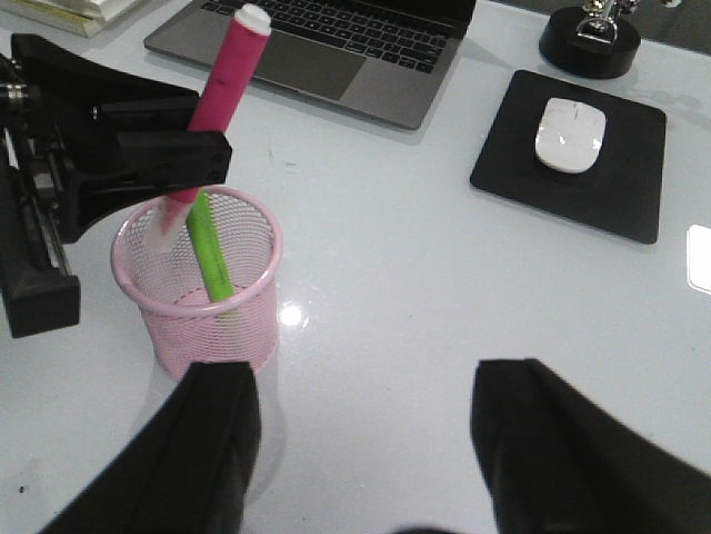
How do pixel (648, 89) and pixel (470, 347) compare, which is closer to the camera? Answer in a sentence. It's pixel (470, 347).
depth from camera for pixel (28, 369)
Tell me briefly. 35.0 centimetres or so.
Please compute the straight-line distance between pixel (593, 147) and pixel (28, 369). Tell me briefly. 48.2 centimetres or so.
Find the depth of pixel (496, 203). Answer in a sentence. I'd say 47.9 centimetres.
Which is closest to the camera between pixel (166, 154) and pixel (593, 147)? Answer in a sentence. Pixel (166, 154) is closer.
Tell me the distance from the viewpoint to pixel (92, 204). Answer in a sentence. It's 21.3 centimetres away.
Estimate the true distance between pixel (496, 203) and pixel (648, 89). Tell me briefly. Looks like 27.8 centimetres.
